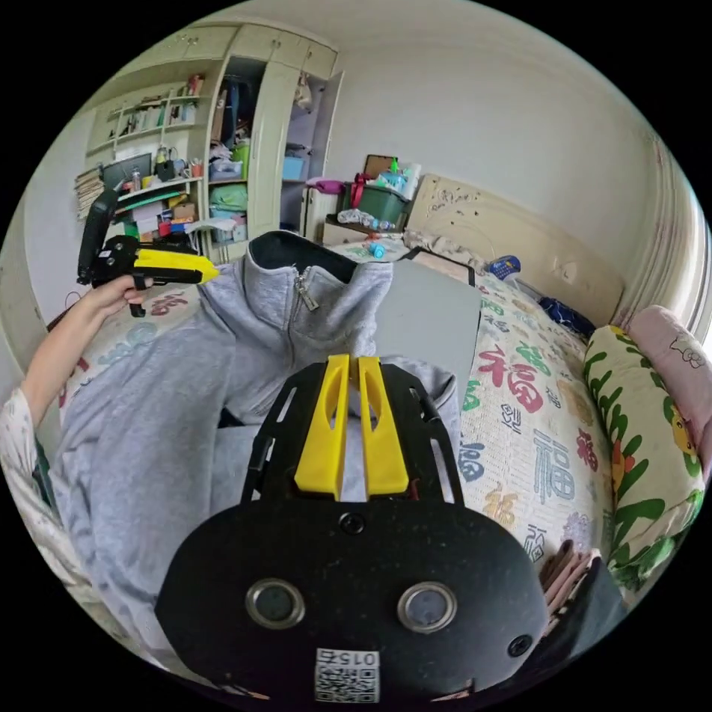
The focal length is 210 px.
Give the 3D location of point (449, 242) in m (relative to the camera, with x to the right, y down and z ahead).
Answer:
(0.888, -1.074, 1.718)

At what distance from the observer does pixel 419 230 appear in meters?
2.010

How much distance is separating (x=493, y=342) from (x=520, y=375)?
16.7 cm

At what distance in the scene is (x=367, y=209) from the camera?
6.261 feet

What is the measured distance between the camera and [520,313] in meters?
1.020

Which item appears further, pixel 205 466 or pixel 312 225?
pixel 312 225

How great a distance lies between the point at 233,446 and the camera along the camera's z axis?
26.4 cm

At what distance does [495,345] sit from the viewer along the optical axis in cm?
66.6

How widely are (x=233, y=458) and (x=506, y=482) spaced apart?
18.95 inches

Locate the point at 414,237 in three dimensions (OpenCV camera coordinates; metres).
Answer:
(0.528, -1.067, 1.685)

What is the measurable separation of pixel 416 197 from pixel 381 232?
76.2 cm

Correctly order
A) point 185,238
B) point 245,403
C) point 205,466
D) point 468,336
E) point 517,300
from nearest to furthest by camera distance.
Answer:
point 205,466, point 245,403, point 468,336, point 517,300, point 185,238

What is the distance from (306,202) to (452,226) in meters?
1.735

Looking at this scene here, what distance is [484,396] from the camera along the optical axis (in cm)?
46.3

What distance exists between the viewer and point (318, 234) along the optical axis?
236.4cm

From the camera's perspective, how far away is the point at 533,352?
2.332 ft

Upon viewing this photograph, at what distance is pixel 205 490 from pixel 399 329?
0.590m

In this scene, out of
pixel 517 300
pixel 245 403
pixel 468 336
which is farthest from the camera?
pixel 517 300

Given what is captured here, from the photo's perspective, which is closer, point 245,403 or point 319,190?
point 245,403

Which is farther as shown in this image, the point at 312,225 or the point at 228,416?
the point at 312,225

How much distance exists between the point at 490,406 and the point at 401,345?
0.918 feet

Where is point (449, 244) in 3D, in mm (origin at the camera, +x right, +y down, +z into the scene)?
(863, -1031, 1691)

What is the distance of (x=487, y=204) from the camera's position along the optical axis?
61.23 inches
